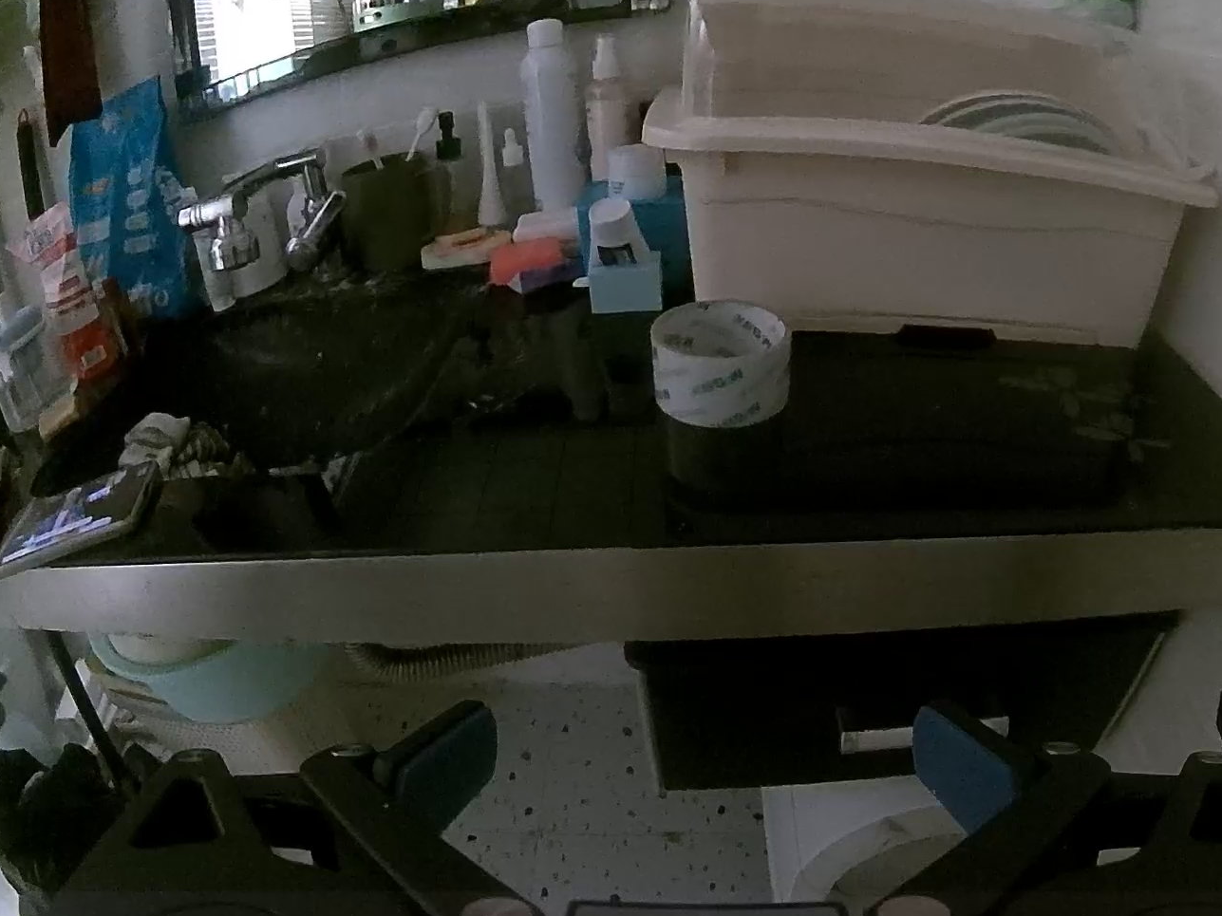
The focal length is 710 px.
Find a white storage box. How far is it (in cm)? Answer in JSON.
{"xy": [837, 213], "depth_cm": 42.3}
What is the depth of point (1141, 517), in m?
0.34
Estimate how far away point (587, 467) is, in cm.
38.0
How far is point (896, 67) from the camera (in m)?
0.47
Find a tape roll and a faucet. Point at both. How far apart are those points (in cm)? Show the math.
Tape roll: at (721, 359), depth ~ 37.5 cm
Faucet: at (235, 247), depth ~ 45.8 cm
Gap in the image plane ~ 43.0 cm
Depth gap = 45.8 - 37.5 = 8.3 cm
Distance = sqrt(gap in the image plane**2 + depth gap**2) = sqrt(43.0**2 + 8.3**2) = 43.8 cm
